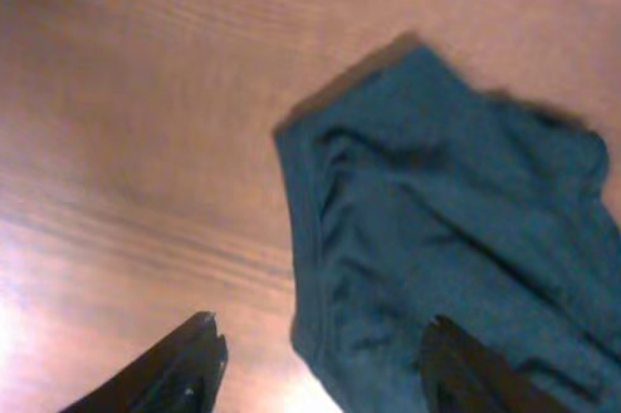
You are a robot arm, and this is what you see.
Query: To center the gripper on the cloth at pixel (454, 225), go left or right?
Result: Right
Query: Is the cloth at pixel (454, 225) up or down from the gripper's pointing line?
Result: Down
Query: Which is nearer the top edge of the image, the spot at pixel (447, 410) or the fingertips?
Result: The fingertips
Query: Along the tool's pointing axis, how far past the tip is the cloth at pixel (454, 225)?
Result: 19.3 cm
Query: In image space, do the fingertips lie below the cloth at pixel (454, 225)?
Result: Yes
